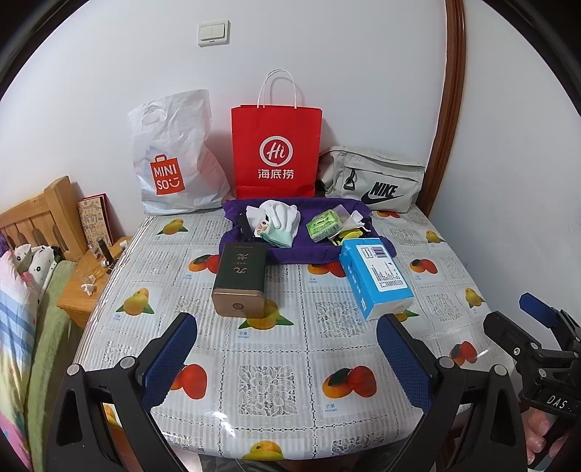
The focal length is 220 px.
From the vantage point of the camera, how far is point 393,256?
19.52 inches

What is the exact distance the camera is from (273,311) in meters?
0.368

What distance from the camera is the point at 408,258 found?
0.495 metres

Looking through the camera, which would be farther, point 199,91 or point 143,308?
point 199,91

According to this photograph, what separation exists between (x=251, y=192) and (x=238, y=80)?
34.8 centimetres

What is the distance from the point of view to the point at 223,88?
0.498m

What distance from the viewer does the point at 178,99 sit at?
35.9 cm

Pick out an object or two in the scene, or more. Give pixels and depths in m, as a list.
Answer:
- white Miniso bag (174,159): 0.438 m
- green packet (323,227): 0.485 m
- purple towel (301,250): 0.437 m
- mint cloth (281,236): 0.492 m
- fruit-print tablecloth (283,348): 0.316 m
- dark green tin (239,277): 0.338 m

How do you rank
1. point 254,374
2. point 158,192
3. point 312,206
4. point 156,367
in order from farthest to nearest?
point 312,206, point 158,192, point 254,374, point 156,367

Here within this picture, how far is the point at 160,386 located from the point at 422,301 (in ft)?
1.554

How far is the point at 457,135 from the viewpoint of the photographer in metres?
0.552

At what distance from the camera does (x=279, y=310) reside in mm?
370

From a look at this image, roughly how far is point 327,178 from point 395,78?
0.439 m

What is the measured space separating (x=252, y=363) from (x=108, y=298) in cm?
32.2

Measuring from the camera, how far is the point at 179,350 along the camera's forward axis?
0.272 feet

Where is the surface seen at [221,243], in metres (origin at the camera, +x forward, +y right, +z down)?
(0.425, -0.129, -0.016)

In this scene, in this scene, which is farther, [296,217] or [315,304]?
[296,217]

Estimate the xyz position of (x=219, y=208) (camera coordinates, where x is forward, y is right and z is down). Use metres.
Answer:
(0.599, -0.191, -0.124)
